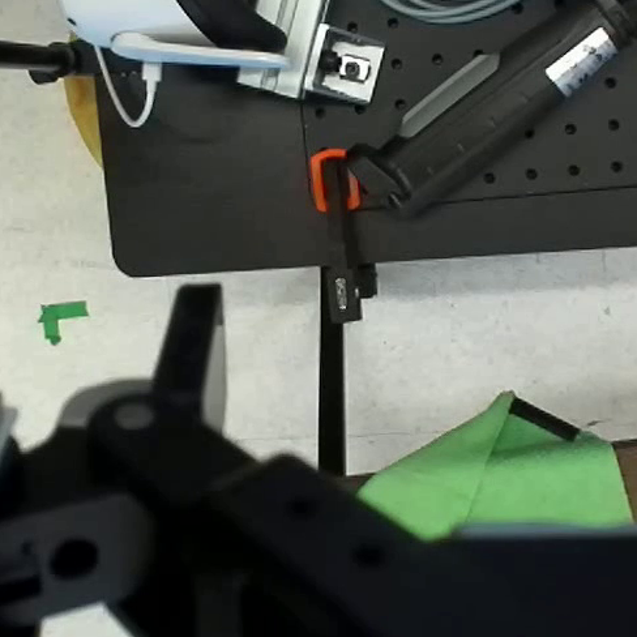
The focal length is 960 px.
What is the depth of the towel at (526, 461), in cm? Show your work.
Real size ≈ 16.0 cm
Opposite edges: (377, 471), (617, 455)
Apparent size = sqrt((617 - 377)^2 + (471 - 455)^2) = 241 px
Depth = focal length * real size / apparent size = 960 * 16.0 / 241 = 63.7 cm
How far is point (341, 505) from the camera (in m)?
0.09
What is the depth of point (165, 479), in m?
0.10
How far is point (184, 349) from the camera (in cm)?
13.0
